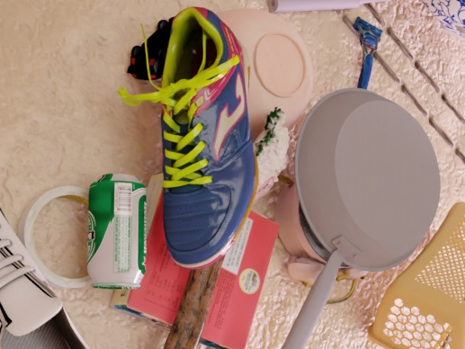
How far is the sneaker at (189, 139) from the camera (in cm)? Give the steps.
Opposite edges: (168, 22), (235, 237)
True size across the line of sight ≈ 20.5 cm
Size in pixels = √((235 - 168)² + (237 - 22)²) = 225 px
Focal length ≈ 830 px
Depth = focal length · true size / size in pixels = 830 · 20.5 / 225 = 75.6 cm
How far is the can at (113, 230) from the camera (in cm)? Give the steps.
Opposite edges: (117, 174), (116, 288)
True size across the line of sight ≈ 10.4 cm
Size in pixels = √((117 - 116)² + (288 - 174)²) = 114 px
Depth = focal length · true size / size in pixels = 830 · 10.4 / 114 = 75.7 cm
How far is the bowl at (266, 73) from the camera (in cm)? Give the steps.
Opposite edges: (257, 9), (289, 127)
True size across the line of sight ≈ 12.8 cm
Size in pixels = √((289 - 257)² + (127 - 9)²) = 122 px
Depth = focal length · true size / size in pixels = 830 · 12.8 / 122 = 87.1 cm
